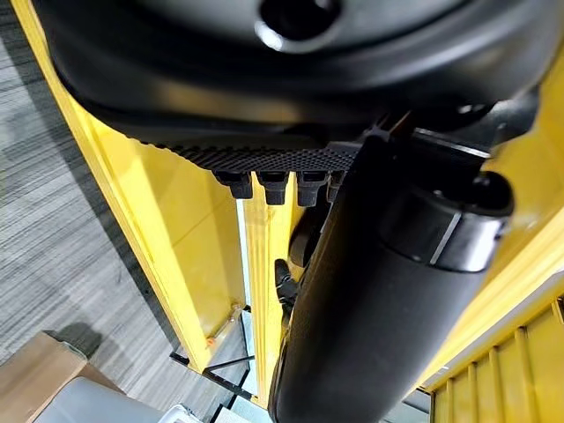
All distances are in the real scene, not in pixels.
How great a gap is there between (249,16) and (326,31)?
0.012 m

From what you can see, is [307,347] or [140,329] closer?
[307,347]

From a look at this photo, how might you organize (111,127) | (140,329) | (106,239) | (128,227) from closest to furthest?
(111,127), (128,227), (106,239), (140,329)

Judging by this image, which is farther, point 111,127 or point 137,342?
point 137,342

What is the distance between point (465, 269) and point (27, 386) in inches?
36.30

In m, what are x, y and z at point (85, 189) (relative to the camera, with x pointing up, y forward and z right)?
(0.088, 0.682, -0.535)

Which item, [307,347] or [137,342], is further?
[137,342]

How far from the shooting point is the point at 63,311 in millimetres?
726

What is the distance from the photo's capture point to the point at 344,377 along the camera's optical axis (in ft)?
0.233

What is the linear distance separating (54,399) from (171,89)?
2.851 feet

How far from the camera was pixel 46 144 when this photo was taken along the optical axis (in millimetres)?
578

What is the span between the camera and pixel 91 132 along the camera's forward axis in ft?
1.600

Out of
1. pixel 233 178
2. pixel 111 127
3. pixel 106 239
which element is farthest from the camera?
pixel 106 239

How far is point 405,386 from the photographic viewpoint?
6.9 centimetres

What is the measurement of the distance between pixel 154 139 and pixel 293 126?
0.034 metres

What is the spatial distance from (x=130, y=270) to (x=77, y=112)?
58.0 cm

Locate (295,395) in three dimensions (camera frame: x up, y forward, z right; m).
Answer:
(-0.054, 0.084, 0.000)

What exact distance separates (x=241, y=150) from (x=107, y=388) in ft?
2.717

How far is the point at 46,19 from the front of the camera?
0.043 meters

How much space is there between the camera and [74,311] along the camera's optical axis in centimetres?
75.7

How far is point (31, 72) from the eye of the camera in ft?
1.686

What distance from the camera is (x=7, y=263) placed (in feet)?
1.901

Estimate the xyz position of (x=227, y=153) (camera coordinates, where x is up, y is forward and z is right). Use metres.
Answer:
(0.021, 0.082, -0.021)
